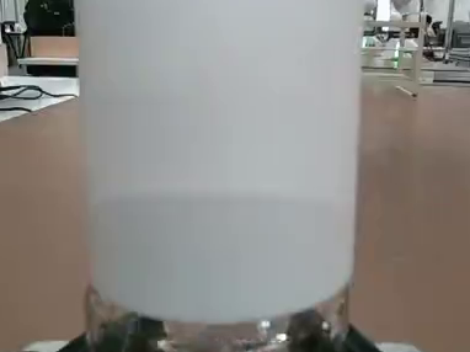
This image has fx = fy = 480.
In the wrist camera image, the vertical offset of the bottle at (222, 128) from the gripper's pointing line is 6.3 cm up.
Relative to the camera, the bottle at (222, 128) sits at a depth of 8.1 cm.
